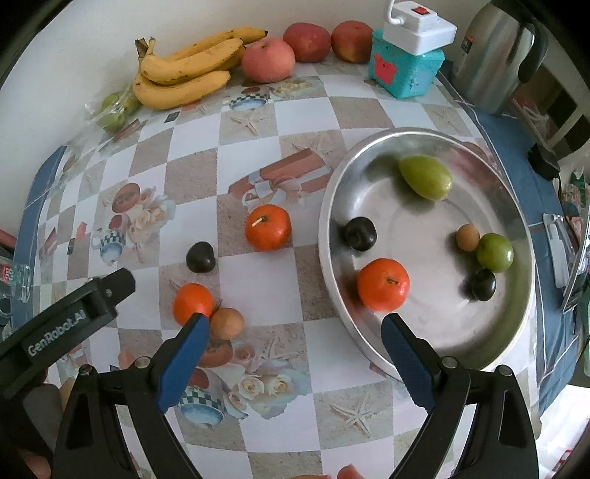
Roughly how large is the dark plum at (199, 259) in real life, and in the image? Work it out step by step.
Actual size ≈ 2.6 cm
Opposite edges: (196, 242), (203, 273)
Size in the image = √((203 - 196)² + (273 - 242)²) = 32 px
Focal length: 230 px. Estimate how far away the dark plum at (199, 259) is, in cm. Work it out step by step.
Depth = focal length · actual size / size in the image = 230 · 2.6 / 32 = 18.7 cm
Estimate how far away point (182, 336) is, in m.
0.085
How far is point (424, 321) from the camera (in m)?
0.163
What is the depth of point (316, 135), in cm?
21.2
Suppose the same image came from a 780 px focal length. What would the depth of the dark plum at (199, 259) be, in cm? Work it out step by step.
Depth = focal length · actual size / size in the image = 780 · 2.6 / 32 = 63.4 cm
